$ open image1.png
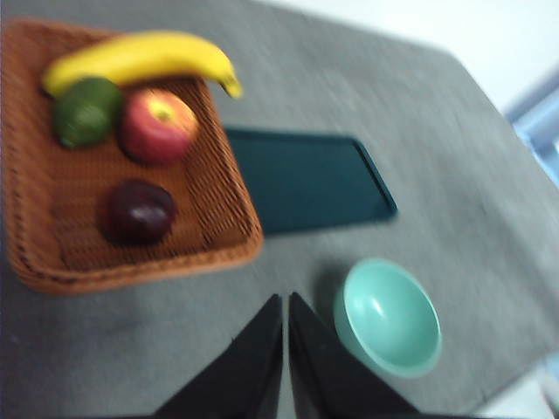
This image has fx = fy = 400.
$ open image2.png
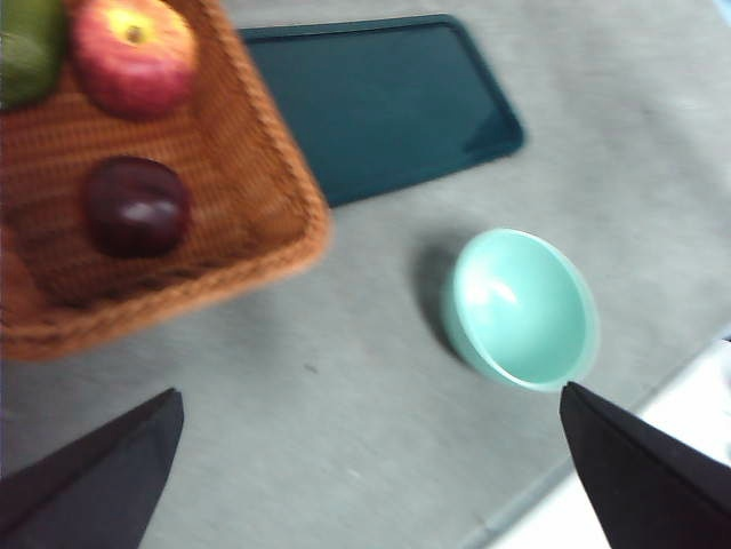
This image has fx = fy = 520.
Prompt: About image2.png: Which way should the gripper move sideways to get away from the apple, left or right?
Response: right

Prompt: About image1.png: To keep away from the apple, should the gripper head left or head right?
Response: right

